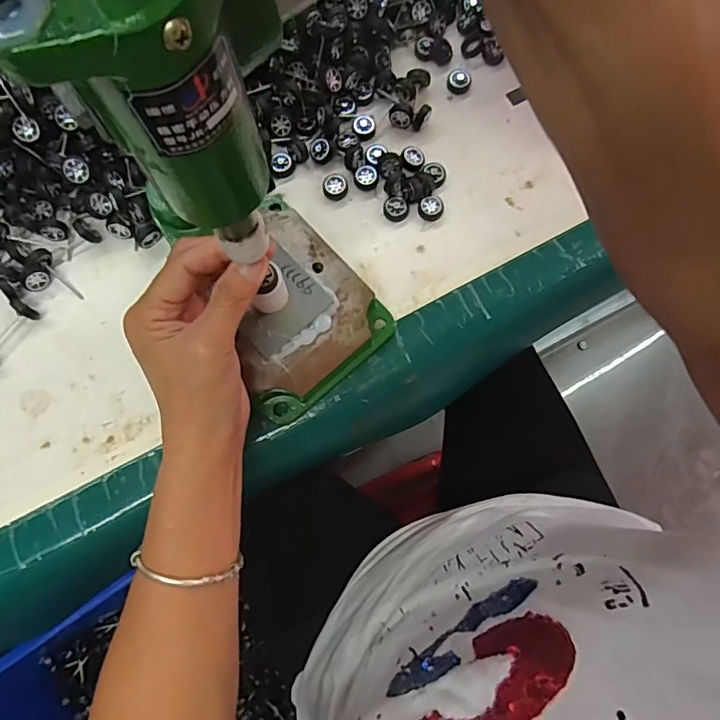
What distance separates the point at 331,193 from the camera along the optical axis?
0.412 meters

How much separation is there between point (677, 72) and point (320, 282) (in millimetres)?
253

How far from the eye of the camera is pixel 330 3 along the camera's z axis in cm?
41.3

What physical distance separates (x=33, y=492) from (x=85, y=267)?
171 millimetres

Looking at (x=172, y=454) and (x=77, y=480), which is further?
(x=77, y=480)

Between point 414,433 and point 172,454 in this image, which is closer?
point 172,454

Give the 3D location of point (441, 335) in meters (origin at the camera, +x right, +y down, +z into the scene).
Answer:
(0.062, -0.018, 0.392)

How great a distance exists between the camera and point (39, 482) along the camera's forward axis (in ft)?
1.199

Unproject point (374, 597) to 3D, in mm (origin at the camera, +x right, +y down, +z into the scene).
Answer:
(13, 204, 446)

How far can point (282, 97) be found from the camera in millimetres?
415

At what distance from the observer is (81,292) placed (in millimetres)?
400

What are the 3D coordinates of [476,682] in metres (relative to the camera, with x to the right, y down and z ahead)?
(0.053, 0.145, 0.234)

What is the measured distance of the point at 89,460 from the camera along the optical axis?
1.208ft

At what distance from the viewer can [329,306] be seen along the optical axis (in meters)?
0.359

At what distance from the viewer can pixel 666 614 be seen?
216 mm

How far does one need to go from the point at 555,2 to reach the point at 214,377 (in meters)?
0.219

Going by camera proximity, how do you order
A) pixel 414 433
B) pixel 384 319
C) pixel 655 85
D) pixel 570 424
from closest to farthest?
pixel 655 85 < pixel 384 319 < pixel 570 424 < pixel 414 433

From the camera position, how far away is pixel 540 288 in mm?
400

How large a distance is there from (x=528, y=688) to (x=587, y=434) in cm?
102.4

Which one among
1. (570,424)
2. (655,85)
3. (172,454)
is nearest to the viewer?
(655,85)

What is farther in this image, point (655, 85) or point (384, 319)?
point (384, 319)

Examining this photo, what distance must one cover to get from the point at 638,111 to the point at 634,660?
200mm

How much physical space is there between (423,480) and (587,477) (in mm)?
186
